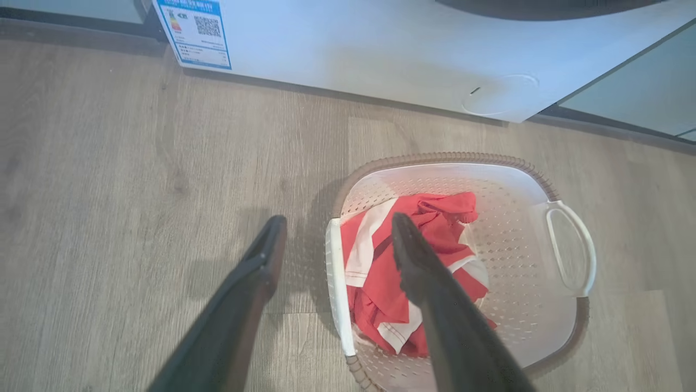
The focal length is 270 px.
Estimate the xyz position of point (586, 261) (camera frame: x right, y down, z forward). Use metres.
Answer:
(0.269, 0.082, 0.289)

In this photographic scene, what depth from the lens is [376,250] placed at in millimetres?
341

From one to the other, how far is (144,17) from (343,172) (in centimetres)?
31.7

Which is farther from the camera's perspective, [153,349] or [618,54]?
[618,54]

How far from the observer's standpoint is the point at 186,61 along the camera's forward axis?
1.188ft

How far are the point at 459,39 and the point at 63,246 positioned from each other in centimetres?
54.2

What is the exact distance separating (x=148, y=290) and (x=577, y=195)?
782 millimetres

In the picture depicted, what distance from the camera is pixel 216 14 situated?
285mm

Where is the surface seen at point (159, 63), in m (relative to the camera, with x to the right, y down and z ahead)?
(-0.285, -0.190, 0.395)

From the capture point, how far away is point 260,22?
0.968ft

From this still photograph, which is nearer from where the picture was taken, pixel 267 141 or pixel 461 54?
pixel 461 54

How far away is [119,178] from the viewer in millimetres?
344

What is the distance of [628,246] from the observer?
0.557 metres

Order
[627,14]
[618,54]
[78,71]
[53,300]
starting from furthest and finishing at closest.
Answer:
[78,71] > [618,54] > [53,300] > [627,14]

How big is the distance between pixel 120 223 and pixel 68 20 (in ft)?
0.849

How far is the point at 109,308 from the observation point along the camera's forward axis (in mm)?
303

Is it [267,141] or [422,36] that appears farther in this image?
[267,141]

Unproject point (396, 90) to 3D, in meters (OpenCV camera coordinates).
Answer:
(0.078, -0.155, 0.417)

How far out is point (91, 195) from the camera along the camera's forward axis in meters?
0.331

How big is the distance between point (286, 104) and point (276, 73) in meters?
0.055

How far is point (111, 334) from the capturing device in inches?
11.66

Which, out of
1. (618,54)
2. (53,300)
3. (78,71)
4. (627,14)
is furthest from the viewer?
(78,71)

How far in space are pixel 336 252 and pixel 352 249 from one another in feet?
0.390
